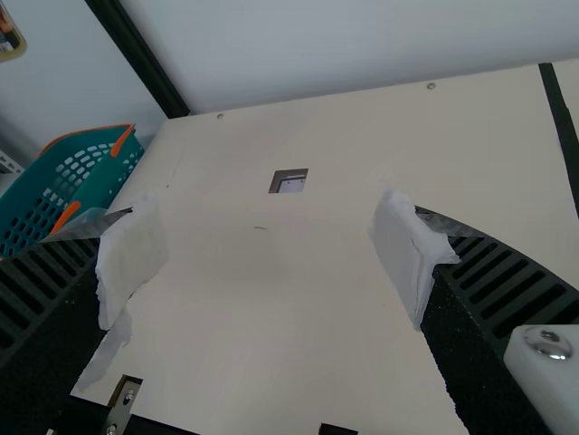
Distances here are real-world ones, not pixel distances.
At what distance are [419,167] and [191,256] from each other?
37.8 cm

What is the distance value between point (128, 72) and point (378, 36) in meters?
0.59

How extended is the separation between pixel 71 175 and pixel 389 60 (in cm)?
79.8

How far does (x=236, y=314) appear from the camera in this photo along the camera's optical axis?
479 mm

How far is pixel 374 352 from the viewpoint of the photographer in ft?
1.28

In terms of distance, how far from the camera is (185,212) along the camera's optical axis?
0.64 meters

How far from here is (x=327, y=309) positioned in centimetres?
43.9

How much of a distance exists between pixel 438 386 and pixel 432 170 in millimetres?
289

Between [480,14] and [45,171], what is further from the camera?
[45,171]

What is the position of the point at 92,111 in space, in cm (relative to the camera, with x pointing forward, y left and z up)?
(98.3, 55.2, 29.6)

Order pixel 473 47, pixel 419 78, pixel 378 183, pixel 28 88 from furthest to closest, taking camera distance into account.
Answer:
pixel 28 88 → pixel 419 78 → pixel 473 47 → pixel 378 183

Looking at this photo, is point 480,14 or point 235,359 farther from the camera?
point 480,14

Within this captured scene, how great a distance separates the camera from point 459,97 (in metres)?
0.58

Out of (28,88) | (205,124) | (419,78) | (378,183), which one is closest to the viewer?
(378,183)

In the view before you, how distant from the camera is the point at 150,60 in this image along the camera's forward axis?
0.78m

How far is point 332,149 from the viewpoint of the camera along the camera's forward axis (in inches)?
23.86

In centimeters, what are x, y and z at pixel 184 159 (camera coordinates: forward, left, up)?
(74.6, 22.3, 12.2)

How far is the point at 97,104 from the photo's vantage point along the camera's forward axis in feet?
3.15

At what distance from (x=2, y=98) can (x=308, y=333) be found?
3.822ft

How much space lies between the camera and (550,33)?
22.46 inches

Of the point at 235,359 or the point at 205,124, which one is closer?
the point at 235,359

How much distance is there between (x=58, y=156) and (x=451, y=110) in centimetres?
89.9

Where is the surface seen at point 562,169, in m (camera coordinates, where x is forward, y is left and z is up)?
(0.441, -0.342, 0.059)
